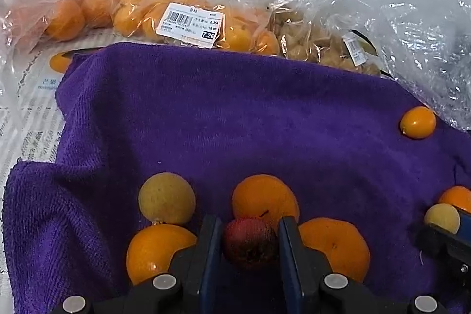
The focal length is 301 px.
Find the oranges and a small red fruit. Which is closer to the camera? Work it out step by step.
Oranges: at (264, 199), depth ≈ 14.1 cm
Small red fruit: at (250, 242), depth ≈ 11.2 cm
Comparison: 11.2 < 14.1
Closer: small red fruit
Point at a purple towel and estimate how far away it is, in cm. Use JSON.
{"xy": [253, 113], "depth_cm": 22.4}
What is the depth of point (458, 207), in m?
0.163
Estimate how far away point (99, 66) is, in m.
0.169
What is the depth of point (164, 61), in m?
0.198
